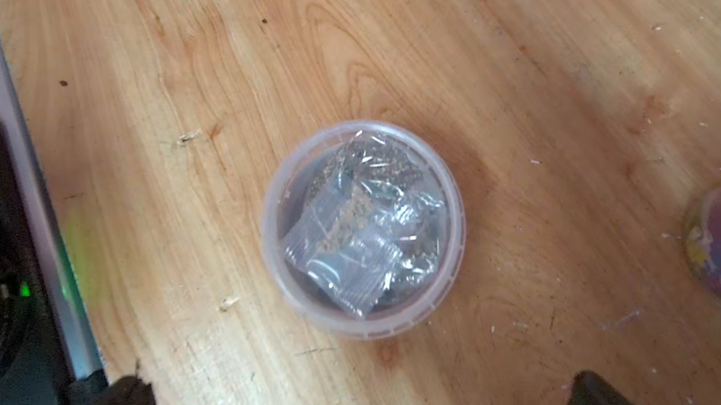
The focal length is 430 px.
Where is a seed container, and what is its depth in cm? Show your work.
Position in the image: (362, 229)
Edge pixels: (310, 138), (419, 321)
Span in the image = sqrt((419 - 310)^2 + (321 - 138)^2) = 213 px
True span: about 6.7 cm
Depth = focal length * true span / span in the image = 430 * 6.7 / 213 = 13.5 cm
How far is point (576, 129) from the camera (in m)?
0.218
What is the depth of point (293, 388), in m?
0.189
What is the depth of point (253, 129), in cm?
22.6
